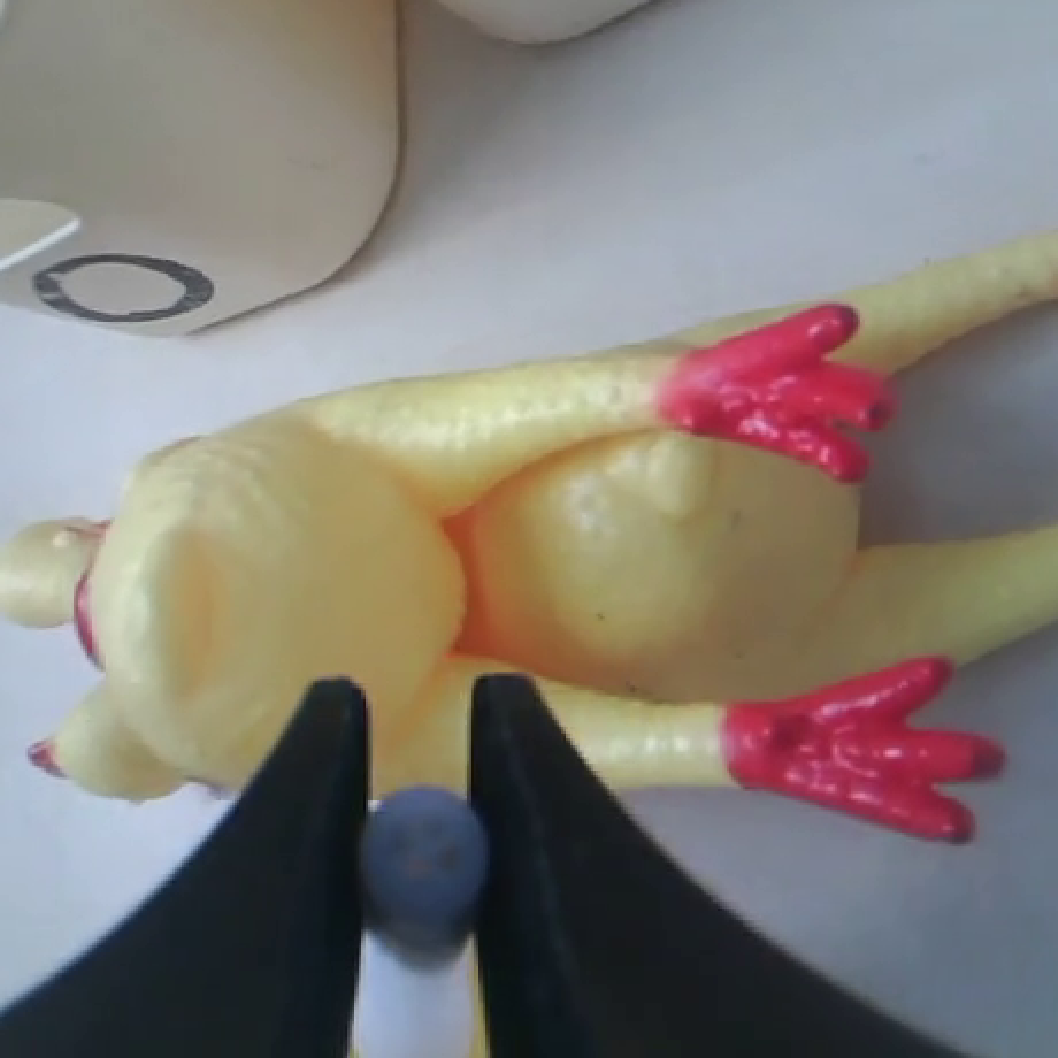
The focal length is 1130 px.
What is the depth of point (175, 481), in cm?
22.6
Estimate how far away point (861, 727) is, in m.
0.170
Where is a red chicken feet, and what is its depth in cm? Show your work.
Location: (840, 748)
Edges: (768, 702), (998, 767)
Span in pixels = √((998 - 768)² + (767 - 702)²) = 239 px
Physical span ≈ 3.6 cm
Depth = focal length · physical span / span in pixels = 1130 · 3.6 / 239 = 17.0 cm
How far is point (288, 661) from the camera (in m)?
0.214
